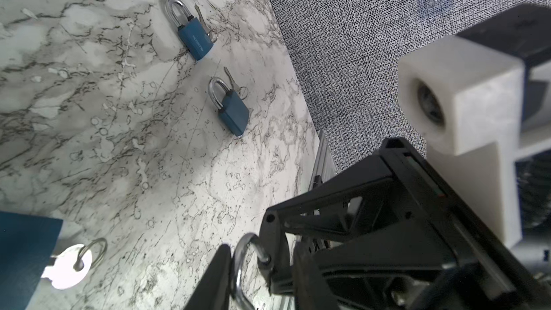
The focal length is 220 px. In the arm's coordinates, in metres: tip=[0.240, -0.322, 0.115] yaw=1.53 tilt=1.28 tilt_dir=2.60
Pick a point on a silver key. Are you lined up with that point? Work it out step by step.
Silver key: pixel (62, 273)
Going straight down, the gripper lands at: (114, 261)
Gap right in the image ~ -0.027 m
Gap up in the image ~ -0.005 m
Image right, in the arm's axes = (cos(yaw), sin(yaw)) = (cos(1.53), sin(1.53)) = (0.041, 0.999)
Image up, in the arm's axes = (-sin(yaw), cos(yaw)) = (-0.999, 0.041)
Move = gap right * image right + gap up * image up = -0.027 * (0.041, 0.999) + (-0.005) * (-0.999, 0.041) = (0.004, -0.027) m
Target = tip + move = (0.240, -0.322) + (0.004, -0.027) = (0.244, -0.349) m
Distance to move = sqrt(0.004**2 + (-0.027)**2) = 0.027 m
Lined up (within 0.02 m)? 0.027 >= 0.02, so no
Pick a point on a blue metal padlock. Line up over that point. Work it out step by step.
Blue metal padlock: pixel (232, 109)
Going straight down, the gripper lands at: (114, 261)
Gap right in the image ~ 0.085 m
Gap up in the image ~ 0.153 m
Image right, in the arm's axes = (cos(yaw), sin(yaw)) = (cos(1.53), sin(1.53)) = (0.041, 0.999)
Image up, in the arm's axes = (-sin(yaw), cos(yaw)) = (-0.999, 0.041)
Move = gap right * image right + gap up * image up = 0.085 * (0.041, 0.999) + 0.153 * (-0.999, 0.041) = (-0.149, 0.091) m
Target = tip + move = (0.240, -0.322) + (-0.149, 0.091) = (0.091, -0.231) m
Distance to move = sqrt((-0.149)**2 + 0.091**2) = 0.175 m
Lined up to begin with (within 0.02 m)? 0.175 >= 0.02, so no
